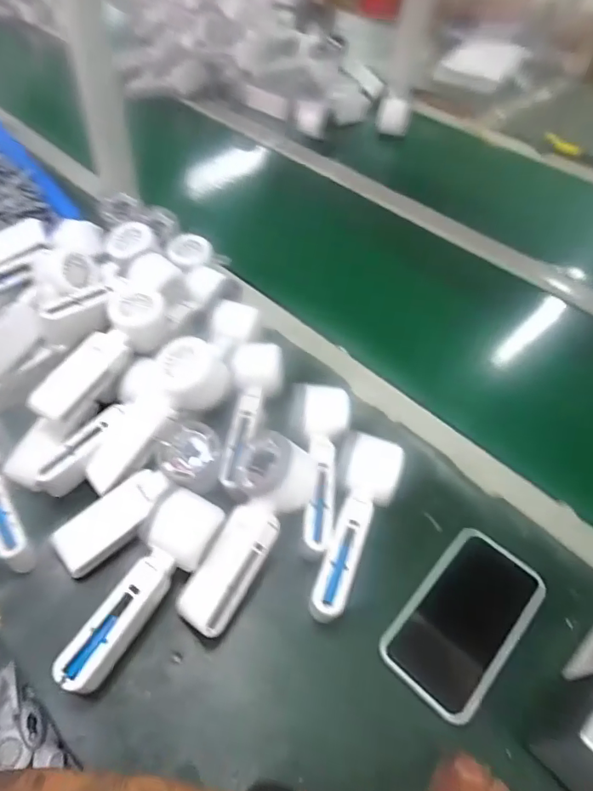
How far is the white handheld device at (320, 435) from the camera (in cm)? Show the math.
Opposite edges: (323, 385), (323, 553)
Actual size parallel to the image plane ≈ 15.5 cm
Size in the image = 553 - 385 = 168 px
Focal length ≈ 490 px
Depth = focal length · actual size / size in the image = 490 · 15.5 / 168 = 45.2 cm
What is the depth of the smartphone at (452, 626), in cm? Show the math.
Opposite edges: (517, 557), (415, 694)
Actual size parallel to the image plane ≈ 13.9 cm
Size in the image = √((517 - 415)² + (694 - 557)²) = 171 px
Depth = focal length · actual size / size in the image = 490 · 13.9 / 171 = 39.8 cm
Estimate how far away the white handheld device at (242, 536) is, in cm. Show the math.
Opposite edges: (291, 441), (196, 633)
Actual size parallel to the image plane ≈ 18.0 cm
Size in the image = √((291 - 196)² + (633 - 441)²) = 214 px
Depth = focal length · actual size / size in the image = 490 · 18.0 / 214 = 41.2 cm
